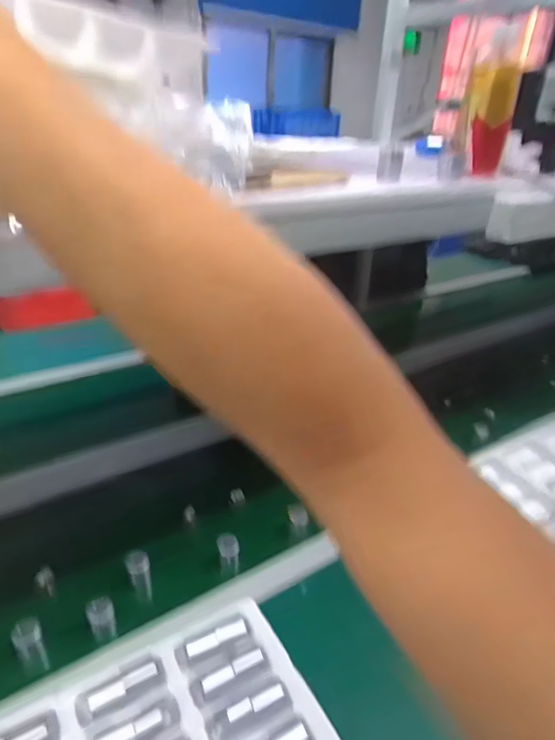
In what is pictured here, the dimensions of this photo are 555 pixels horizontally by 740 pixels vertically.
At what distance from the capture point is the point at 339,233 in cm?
54.8

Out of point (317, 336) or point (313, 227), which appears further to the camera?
point (313, 227)

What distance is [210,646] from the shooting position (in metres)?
0.539

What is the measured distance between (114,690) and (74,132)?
1.743ft

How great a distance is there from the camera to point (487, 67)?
2.088ft

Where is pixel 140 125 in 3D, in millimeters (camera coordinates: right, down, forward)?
(-112, -200, 385)

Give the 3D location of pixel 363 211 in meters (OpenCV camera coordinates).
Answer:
(0.100, -0.185, 0.550)

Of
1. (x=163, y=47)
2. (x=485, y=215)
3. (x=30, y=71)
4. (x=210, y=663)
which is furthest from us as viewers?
(x=485, y=215)

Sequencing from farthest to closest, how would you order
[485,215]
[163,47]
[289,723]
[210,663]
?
1. [485,215]
2. [210,663]
3. [289,723]
4. [163,47]

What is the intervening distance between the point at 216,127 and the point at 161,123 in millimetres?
48

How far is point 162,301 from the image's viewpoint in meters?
0.203

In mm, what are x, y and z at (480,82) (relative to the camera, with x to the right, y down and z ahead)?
(276, -391, 640)

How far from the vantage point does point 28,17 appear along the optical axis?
326 mm

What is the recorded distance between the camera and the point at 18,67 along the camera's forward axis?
182 mm

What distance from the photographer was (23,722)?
1.525ft

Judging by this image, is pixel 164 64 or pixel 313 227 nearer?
pixel 164 64

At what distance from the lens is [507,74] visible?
0.609 metres

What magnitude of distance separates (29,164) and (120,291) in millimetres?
59

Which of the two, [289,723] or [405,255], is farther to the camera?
[405,255]

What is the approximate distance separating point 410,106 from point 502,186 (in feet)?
2.085

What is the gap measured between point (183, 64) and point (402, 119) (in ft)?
3.457

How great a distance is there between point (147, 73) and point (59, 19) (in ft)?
0.226

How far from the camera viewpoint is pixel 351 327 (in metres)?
0.197
